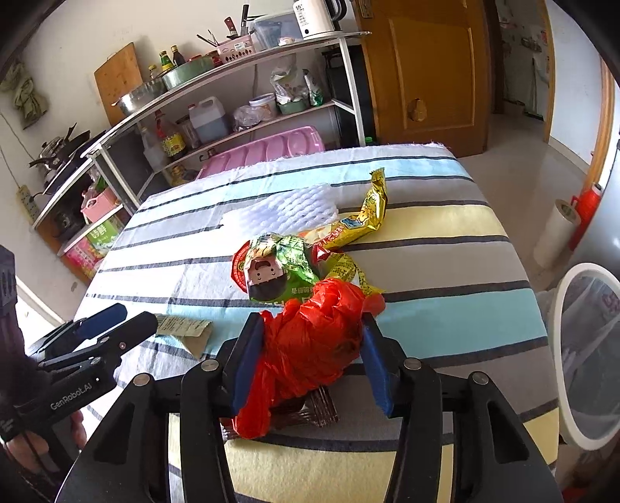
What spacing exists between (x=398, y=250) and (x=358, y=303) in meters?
0.091

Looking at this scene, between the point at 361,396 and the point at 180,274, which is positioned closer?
the point at 361,396

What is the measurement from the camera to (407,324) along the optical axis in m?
0.147

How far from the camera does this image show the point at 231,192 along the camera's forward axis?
1.054ft

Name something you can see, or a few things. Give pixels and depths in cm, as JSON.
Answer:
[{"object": "red plastic bag", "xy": [318, 341], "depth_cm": 10.9}]

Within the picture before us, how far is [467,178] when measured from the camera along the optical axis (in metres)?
0.229

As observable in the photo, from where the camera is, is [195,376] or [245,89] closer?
[195,376]

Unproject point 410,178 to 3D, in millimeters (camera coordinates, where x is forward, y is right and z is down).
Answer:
(246, 118, -94)

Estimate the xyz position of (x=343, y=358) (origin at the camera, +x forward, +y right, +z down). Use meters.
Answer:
(0.112, 0.017, 0.049)

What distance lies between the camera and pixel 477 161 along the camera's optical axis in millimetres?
1056

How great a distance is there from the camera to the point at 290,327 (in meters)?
0.113

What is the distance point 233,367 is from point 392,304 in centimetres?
12.0

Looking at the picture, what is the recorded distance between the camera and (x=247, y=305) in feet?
0.620

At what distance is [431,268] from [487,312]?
0.058 metres

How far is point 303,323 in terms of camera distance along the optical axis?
113 millimetres

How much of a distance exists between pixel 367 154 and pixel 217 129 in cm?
94.7

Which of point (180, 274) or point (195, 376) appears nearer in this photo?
point (195, 376)

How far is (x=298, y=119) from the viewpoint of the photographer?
1.047 meters
